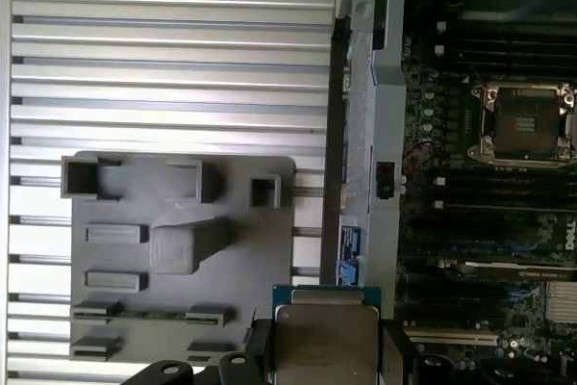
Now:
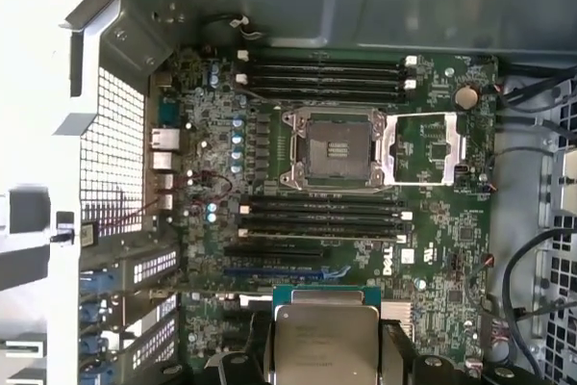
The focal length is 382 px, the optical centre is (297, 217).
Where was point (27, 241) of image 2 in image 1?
[199, 213]
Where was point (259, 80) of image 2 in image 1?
[449, 53]
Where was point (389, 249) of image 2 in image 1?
[573, 224]
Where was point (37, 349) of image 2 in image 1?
[216, 321]
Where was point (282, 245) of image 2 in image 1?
[465, 219]
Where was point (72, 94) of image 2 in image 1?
[374, 48]
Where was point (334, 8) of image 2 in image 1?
out of view
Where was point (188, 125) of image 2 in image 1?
hidden
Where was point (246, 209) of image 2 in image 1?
[443, 180]
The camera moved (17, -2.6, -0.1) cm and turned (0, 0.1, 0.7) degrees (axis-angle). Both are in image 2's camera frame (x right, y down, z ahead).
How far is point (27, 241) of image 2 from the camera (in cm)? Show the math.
In image 1: (199, 213)
Lens distortion: small
Without the rotation = (199, 213) rotated by (0, -0.1, -0.7) degrees = (198, 214)
Parallax in x = 198 - 27 = 171 px
Pixels from centre = 198 - 297 = -99 px
Depth = (focal length × move right - pixels from centre × move ahead) / parallax = (382 × 17 - (-99) × (-0.1)) / 171 = (6494 - 9.9) / 171 = 6484.1 / 171 = 37.9 cm
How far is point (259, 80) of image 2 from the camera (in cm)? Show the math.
In image 1: (449, 53)
Lens distortion: small
Without the rotation = (449, 53) rotated by (0, -0.1, -0.7) degrees = (446, 51)
Parallax in x = 446 - 259 = 187 px
Pixels from centre = 446 - 297 = 149 px
Depth = (focal length × move right - pixels from centre × move ahead) / parallax = (382 × 17 - 149 × (-0.1)) / 187 = (6494 - (-14.9)) / 187 = 6508.9 / 187 = 34.8 cm
